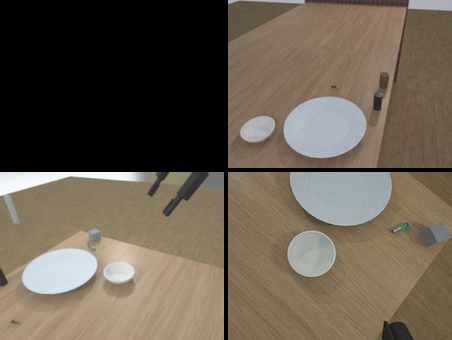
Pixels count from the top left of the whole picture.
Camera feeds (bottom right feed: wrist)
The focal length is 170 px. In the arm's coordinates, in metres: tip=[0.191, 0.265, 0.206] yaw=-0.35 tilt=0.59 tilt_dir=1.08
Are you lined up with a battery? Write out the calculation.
Battery: pixel (400, 227)
Where the gripper would land: (309, 307)
Error right in the image ≈ 0.194 m
Error up in the image ≈ 0.175 m
Image right, in the arm's axes = (cos(yaw), sin(yaw)) = (cos(-0.35), sin(-0.35)) = (0.939, -0.343)
Image up, in the arm's axes = (-sin(yaw), cos(yaw)) = (0.343, 0.939)
Move = error right × image right + error up × image up = 0.194 × (0.939, -0.343) + 0.175 × (0.343, 0.939) = (0.242, 0.098) m
New position = tip + move = (0.191, 0.265) + (0.242, 0.098) = (0.433, 0.363) m
Distance to move = √(0.242² + 0.098²) = 0.261 m
Lined up (within 0.02 m)? 0.261 ≥ 0.02, so no
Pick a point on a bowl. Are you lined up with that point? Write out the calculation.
Bowl: pixel (311, 253)
Where the gripper would land: (309, 307)
Error right in the image ≈ -0.002 m
Error up in the image ≈ 0.105 m
Image right, in the arm's axes = (cos(yaw), sin(yaw)) = (cos(-0.35), sin(-0.35)) = (0.939, -0.343)
Image up, in the arm's axes = (-sin(yaw), cos(yaw)) = (0.343, 0.939)
Move = error right × image right + error up × image up = -0.002 × (0.939, -0.343) + 0.105 × (0.343, 0.939) = (0.034, 0.099) m
New position = tip + move = (0.191, 0.265) + (0.034, 0.099) = (0.225, 0.364) m
Distance to move = √(0.034² + 0.099²) = 0.105 m
Lined up (within 0.02 m)? 0.105 ≥ 0.02, so no
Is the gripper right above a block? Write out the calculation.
Block: pixel (435, 234)
Where the gripper would land: (309, 307)
Error right in the image ≈ 0.254 m
Error up in the image ≈ 0.151 m
Image right, in the arm's axes = (cos(yaw), sin(yaw)) = (cos(-0.35), sin(-0.35)) = (0.939, -0.343)
Image up, in the arm's axes = (-sin(yaw), cos(yaw)) = (0.343, 0.939)
Move = error right × image right + error up × image up = 0.254 × (0.939, -0.343) + 0.151 × (0.343, 0.939) = (0.290, 0.055) m
New position = tip + move = (0.191, 0.265) + (0.290, 0.055) = (0.481, 0.320) m
Distance to move = √(0.290² + 0.055²) = 0.295 m
Lined up (within 0.02 m)? 0.295 ≥ 0.02, so no
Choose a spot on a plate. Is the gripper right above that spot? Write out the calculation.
Plate: pixel (341, 189)
Where the gripper would land: (309, 307)
Error right in the image ≈ 0.061 m
Error up in the image ≈ 0.266 m
Image right, in the arm's axes = (cos(yaw), sin(yaw)) = (cos(-0.35), sin(-0.35)) = (0.939, -0.343)
Image up, in the arm's axes = (-sin(yaw), cos(yaw)) = (0.343, 0.939)
Move = error right × image right + error up × image up = 0.061 × (0.939, -0.343) + 0.266 × (0.343, 0.939) = (0.149, 0.229) m
New position = tip + move = (0.191, 0.265) + (0.149, 0.229) = (0.340, 0.494) m
Distance to move = √(0.149² + 0.229²) = 0.273 m
Lined up (within 0.02 m)? 0.273 ≥ 0.02, so no
